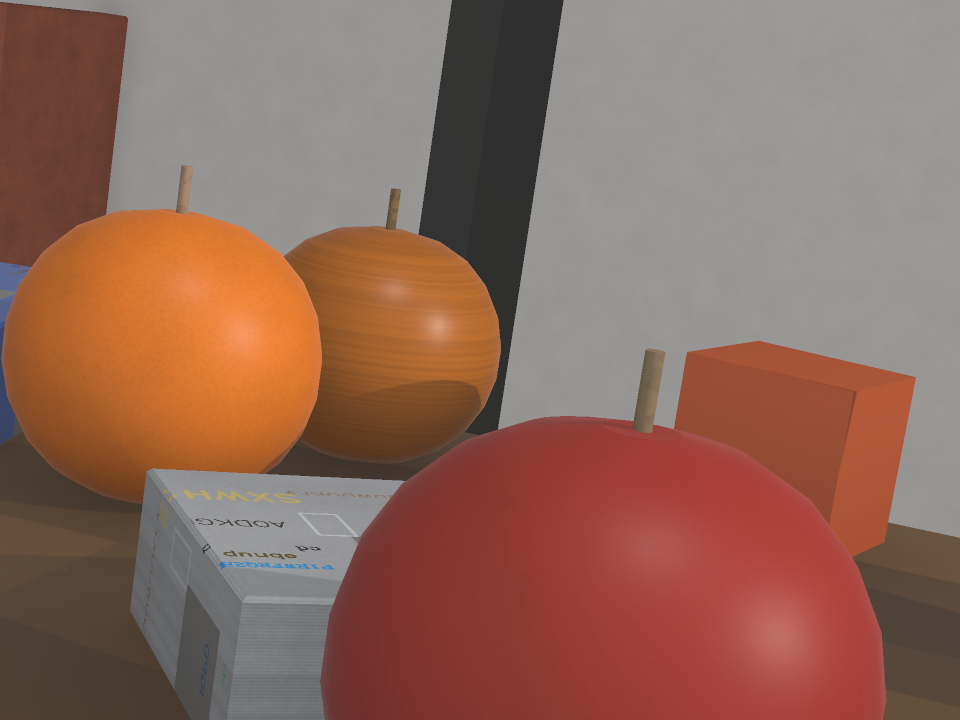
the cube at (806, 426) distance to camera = 43 cm.
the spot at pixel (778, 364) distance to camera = 45 cm.
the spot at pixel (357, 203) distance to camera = 323 cm.
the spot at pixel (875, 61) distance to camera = 310 cm.
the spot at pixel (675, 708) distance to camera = 20 cm.
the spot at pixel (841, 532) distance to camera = 44 cm.
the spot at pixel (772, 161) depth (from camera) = 315 cm.
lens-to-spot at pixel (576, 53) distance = 315 cm.
